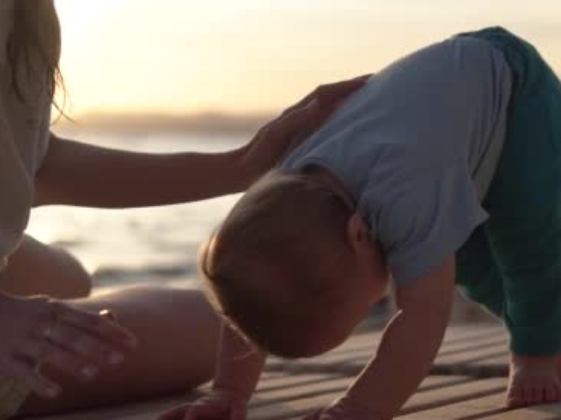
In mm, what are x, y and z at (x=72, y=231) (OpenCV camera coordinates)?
(-2822, 290, 19221)

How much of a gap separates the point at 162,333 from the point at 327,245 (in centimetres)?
86

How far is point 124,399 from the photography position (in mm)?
3477

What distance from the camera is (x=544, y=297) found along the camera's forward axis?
3414mm

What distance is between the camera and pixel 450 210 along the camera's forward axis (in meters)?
2.92

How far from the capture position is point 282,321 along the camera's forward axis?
2735 millimetres

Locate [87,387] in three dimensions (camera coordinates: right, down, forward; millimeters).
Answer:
(-454, 418, 3339)

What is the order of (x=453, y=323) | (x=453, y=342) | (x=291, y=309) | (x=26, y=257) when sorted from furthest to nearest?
(x=453, y=323), (x=453, y=342), (x=26, y=257), (x=291, y=309)

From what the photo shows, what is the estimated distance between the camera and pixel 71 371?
7.51 feet

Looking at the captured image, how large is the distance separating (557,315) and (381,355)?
2.33ft

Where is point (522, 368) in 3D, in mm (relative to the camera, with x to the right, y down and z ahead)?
(583, 384, 3408)

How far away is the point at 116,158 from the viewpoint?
3599 mm

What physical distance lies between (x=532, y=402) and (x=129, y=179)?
1142 millimetres

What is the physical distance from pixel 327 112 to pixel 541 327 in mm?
738

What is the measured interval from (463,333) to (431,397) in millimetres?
1526

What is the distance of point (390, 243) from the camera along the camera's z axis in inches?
114

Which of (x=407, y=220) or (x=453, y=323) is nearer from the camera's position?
(x=407, y=220)

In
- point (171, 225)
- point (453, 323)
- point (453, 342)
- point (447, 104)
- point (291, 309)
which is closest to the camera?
point (291, 309)

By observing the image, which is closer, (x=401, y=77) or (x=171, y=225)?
(x=401, y=77)

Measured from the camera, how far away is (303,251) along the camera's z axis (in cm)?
272

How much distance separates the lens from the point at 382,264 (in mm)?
2939

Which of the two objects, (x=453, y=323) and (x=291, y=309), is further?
(x=453, y=323)

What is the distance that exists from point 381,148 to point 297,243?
0.38 meters
